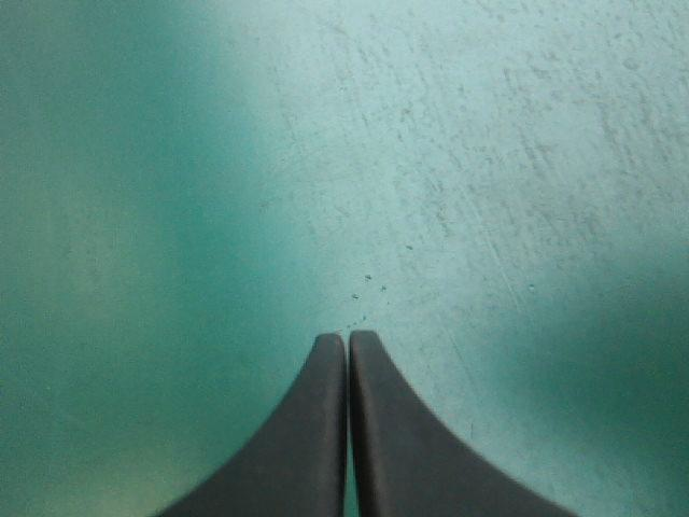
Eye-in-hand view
Question: From the camera, how far is the lightly speckled counter at (486,163)? Measure in mm.
Answer: Estimated at 321 mm.

Question: From the camera, how far is the spot at (636,260)? Measure in mm.
Answer: Estimated at 293 mm.

Question: From the camera, how far is the spot at (148,389)? Measure in mm.
Answer: Estimated at 282 mm.

Question: From the camera, how far is the spot at (339,241)? Measure in mm.
Answer: Estimated at 307 mm.

Question: From the camera, how far is the spot at (635,97)? Measure in mm.
Answer: Estimated at 331 mm.

Question: From the camera, how far is the spot at (447,295)? Measure in mm.
Answer: Estimated at 292 mm.

Question: Find the depth of the spot at (435,228). Measure in mm.
Answer: It's roughly 307 mm from the lens.

Question: What distance separates the spot at (381,431) from the camera? Measure in mm.
Answer: Maybe 77 mm.

